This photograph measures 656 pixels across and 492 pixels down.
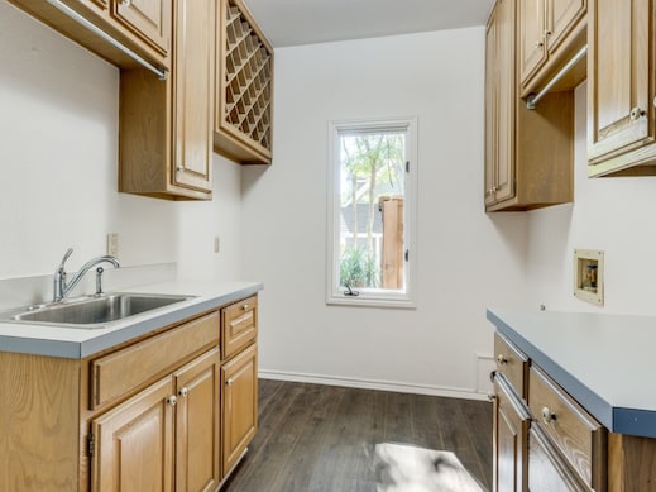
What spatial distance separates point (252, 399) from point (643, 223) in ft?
6.09

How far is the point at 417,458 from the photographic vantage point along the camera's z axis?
2076mm

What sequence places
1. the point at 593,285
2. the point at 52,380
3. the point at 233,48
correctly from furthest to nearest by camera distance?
the point at 233,48 → the point at 593,285 → the point at 52,380

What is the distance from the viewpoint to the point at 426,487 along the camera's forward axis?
1837 mm

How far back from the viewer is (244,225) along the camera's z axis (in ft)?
10.5

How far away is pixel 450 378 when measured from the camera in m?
2.91

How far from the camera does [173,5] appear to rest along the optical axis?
169 cm

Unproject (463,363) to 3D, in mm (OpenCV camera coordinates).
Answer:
(981, 856, 2898)

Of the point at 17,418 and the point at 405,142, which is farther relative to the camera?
the point at 405,142

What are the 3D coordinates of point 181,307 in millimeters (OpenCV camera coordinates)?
(-509, 214, 1339)

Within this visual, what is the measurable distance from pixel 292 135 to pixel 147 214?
4.90 feet

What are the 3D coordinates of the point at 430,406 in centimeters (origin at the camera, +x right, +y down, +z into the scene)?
(70, 110, 273)

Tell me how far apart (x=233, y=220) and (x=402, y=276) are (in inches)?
54.9

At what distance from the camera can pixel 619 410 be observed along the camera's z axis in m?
0.61

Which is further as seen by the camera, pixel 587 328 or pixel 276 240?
pixel 276 240

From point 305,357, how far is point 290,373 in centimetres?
18

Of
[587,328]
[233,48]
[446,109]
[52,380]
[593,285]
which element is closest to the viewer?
[52,380]

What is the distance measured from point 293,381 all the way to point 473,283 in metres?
1.57

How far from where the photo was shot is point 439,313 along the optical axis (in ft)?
9.59

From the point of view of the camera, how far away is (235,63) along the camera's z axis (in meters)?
2.50

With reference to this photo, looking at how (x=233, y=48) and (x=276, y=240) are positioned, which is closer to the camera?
(x=233, y=48)

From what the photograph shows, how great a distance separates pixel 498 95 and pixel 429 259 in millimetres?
1185

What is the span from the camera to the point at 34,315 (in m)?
1.24
